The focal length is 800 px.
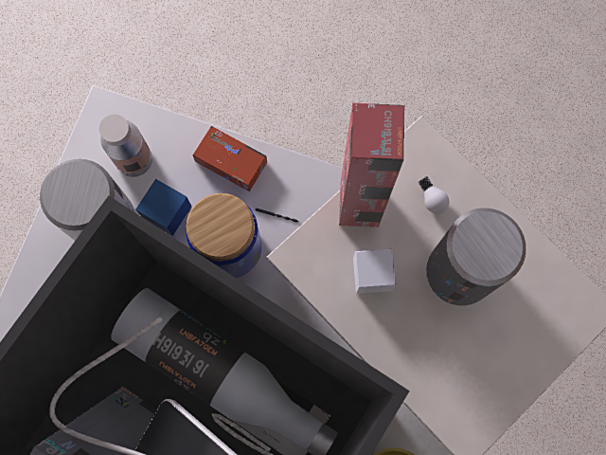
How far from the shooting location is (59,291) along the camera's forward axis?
682 millimetres

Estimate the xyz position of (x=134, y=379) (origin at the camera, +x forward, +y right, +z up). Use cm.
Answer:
(86.3, -18.0, -16.3)

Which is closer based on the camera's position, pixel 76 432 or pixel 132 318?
pixel 76 432

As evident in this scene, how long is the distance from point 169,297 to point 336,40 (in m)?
1.08

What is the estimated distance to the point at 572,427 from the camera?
1.62m

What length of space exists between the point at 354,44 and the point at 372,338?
117.9cm

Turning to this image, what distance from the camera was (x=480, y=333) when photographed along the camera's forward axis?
2.499 ft

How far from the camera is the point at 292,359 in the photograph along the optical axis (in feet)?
2.85

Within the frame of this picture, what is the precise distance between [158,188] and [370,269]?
269 mm

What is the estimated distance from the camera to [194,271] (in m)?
0.73

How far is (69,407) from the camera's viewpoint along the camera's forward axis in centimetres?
85.6

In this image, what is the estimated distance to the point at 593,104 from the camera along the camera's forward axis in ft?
5.85

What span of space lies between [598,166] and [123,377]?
125.5 centimetres

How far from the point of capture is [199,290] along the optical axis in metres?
0.89

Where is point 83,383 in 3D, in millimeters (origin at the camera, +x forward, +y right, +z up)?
(862, -234, -166)

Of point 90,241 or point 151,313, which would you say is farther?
point 151,313

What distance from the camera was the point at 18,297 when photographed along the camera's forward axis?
0.89 metres

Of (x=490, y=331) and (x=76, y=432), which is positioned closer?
(x=76, y=432)

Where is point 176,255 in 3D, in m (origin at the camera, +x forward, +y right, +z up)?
(0.693, -0.109, -0.024)

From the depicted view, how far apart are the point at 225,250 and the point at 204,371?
0.392 ft

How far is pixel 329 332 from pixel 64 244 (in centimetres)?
31.0
